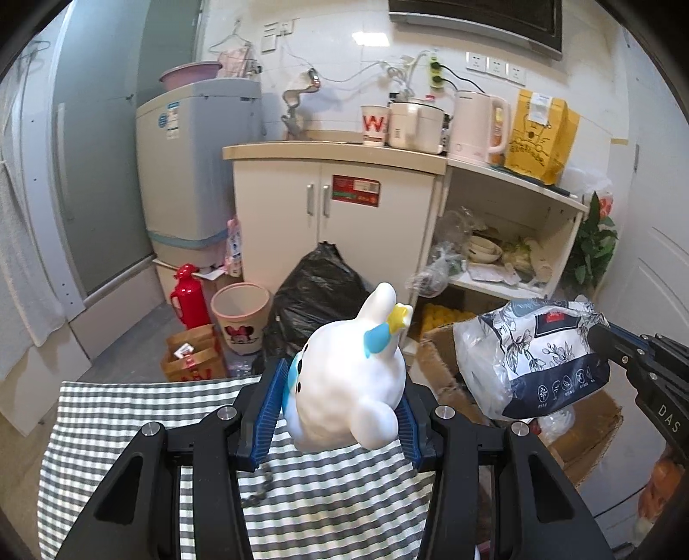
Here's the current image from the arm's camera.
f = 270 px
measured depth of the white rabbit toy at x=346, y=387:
2.9 in
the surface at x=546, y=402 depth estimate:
4.1 in
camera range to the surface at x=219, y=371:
31.0 in
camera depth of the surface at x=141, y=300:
45.3 in
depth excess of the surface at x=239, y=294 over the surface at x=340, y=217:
10.9 in
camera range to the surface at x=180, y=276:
35.6 in
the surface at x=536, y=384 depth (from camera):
4.3 in
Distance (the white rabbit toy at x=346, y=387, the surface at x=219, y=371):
32.9 in
